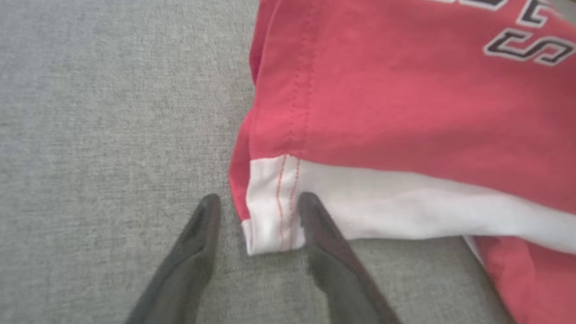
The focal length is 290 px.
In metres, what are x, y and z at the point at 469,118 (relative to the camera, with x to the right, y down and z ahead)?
(0.063, -0.015, 0.105)

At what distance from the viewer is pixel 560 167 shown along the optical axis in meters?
0.117

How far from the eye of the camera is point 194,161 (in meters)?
0.107

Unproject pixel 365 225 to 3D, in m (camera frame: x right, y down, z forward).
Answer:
(0.030, 0.025, 0.113)

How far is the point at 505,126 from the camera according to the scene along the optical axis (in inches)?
4.27

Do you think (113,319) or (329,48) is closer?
(113,319)

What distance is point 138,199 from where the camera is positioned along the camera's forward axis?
0.094 meters

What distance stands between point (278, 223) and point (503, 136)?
8.8cm

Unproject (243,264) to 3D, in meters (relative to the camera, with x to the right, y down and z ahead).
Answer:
(-0.015, 0.035, 0.096)

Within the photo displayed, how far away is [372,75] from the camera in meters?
0.101

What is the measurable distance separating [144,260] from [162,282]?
26 millimetres

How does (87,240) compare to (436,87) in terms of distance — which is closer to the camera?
(87,240)

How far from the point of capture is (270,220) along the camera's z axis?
98 mm

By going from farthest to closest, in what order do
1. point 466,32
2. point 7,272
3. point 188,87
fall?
1. point 188,87
2. point 466,32
3. point 7,272

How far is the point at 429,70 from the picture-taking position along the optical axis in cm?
10.3

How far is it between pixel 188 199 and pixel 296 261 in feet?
0.147

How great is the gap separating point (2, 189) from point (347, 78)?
12.0 centimetres

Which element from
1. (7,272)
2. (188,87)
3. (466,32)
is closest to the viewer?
(7,272)

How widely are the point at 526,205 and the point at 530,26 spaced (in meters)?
0.068

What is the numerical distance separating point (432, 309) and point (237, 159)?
0.095 meters

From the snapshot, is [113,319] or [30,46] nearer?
[113,319]

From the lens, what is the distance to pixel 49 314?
72mm

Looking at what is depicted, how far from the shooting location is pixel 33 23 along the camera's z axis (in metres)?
0.115
